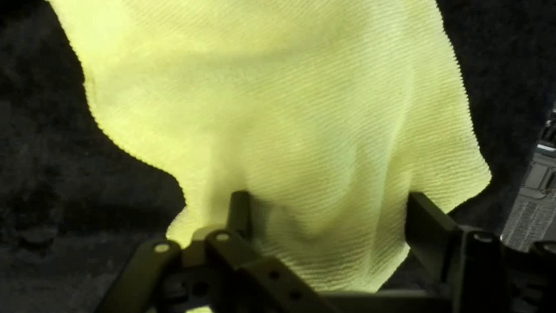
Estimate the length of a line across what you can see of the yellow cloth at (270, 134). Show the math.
Physical size ≈ 16.1 cm
Edge pixels: (105, 134), (473, 134)
Apparent size = 473 − 105 = 368 px
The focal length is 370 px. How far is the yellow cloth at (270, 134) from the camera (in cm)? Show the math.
Depth = focal length × physical size ÷ apparent size = 370 × 16.1 ÷ 368 = 16.2 cm
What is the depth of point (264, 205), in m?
0.152
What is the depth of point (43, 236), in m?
0.202
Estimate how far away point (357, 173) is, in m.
0.150
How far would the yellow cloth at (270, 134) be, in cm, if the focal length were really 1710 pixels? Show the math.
Depth = focal length × physical size ÷ apparent size = 1710 × 16.1 ÷ 368 = 74.8 cm
